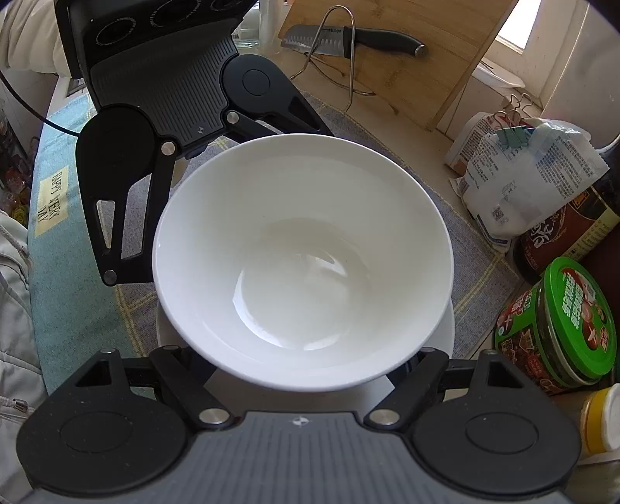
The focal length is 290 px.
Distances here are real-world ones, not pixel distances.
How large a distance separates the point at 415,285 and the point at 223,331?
7.5 cm

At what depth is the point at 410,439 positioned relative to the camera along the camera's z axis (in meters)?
0.049

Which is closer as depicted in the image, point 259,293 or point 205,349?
point 205,349

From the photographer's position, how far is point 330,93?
1.253ft

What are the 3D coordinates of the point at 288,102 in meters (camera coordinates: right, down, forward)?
(-0.007, -0.099, 0.155)

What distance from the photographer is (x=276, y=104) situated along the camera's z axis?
0.151m

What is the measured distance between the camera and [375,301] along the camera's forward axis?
0.405 ft

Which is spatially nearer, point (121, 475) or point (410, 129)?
point (121, 475)

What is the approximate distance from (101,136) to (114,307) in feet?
0.482

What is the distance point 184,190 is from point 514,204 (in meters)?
0.268

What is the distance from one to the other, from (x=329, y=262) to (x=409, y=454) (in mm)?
102

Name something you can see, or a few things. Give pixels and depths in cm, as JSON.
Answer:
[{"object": "cutting board", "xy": [423, 81], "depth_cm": 24.3}]

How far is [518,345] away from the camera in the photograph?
165 mm

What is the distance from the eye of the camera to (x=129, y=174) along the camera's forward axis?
0.116 metres

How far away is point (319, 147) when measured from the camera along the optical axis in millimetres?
122

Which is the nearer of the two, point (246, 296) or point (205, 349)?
point (205, 349)

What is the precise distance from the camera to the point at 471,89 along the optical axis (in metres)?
0.274

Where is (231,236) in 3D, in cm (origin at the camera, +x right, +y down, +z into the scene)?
(-3.1, -1.3, 12.9)
